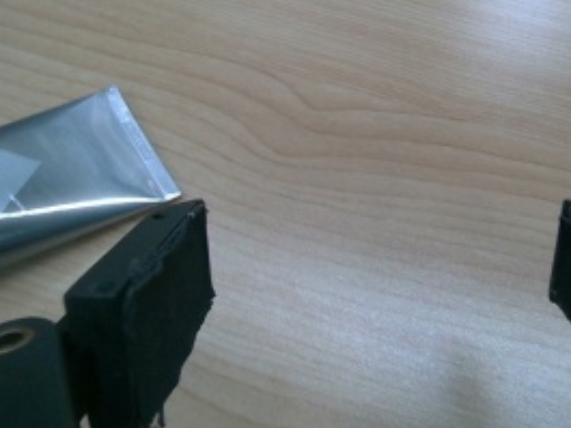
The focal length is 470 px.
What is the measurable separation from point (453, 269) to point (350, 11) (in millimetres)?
132

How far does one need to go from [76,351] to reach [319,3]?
19.6cm

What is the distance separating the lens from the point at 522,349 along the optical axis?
134 millimetres

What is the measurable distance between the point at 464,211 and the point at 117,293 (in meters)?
0.13

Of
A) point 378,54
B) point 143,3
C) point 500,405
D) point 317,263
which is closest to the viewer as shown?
point 500,405

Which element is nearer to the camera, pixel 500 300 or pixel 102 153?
pixel 500 300

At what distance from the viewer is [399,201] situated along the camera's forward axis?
0.16 meters

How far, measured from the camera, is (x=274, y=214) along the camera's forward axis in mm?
166

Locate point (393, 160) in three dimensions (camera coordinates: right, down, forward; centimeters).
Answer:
(4.1, -2.0, 17.1)

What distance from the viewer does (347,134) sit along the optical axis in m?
0.18

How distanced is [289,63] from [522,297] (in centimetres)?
13.1

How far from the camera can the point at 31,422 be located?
52 mm

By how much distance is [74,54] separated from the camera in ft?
0.71

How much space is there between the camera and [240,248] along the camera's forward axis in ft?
0.53

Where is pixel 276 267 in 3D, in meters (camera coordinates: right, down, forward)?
(-0.002, 0.018, 0.157)

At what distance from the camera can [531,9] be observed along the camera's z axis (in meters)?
0.20

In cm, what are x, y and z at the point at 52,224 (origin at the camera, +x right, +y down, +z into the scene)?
(-7.4, 0.3, 16.0)

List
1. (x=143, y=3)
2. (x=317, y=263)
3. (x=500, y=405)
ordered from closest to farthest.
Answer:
(x=500, y=405) < (x=317, y=263) < (x=143, y=3)

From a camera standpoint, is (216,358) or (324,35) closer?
(216,358)

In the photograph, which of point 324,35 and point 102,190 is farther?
point 324,35

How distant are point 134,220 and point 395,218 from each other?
91 mm

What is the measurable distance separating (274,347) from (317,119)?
0.09 metres

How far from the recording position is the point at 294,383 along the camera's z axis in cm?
13.9
